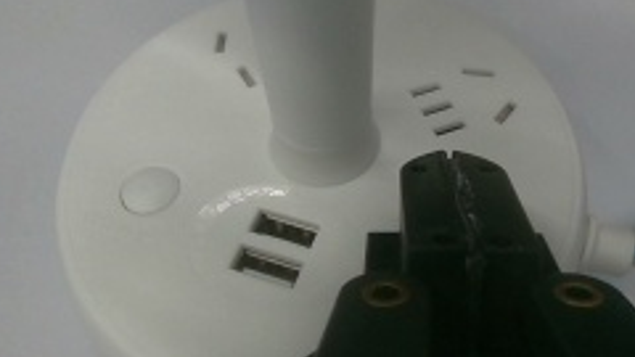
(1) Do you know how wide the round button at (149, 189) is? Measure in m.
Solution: I'd say 0.012 meters.
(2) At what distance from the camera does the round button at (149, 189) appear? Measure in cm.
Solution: Looks like 12.2 centimeters.
